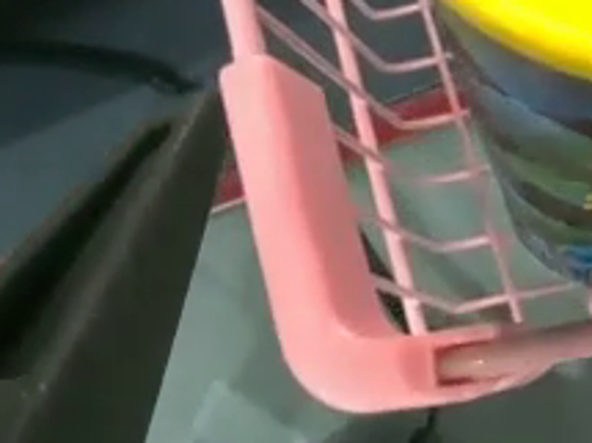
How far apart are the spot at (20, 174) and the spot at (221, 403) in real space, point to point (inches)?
12.5
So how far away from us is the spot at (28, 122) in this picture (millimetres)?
1026
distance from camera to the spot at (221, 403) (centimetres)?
100.5
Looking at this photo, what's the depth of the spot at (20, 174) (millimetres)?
1027
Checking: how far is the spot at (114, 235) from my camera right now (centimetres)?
10.2
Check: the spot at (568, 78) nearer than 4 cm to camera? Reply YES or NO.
NO
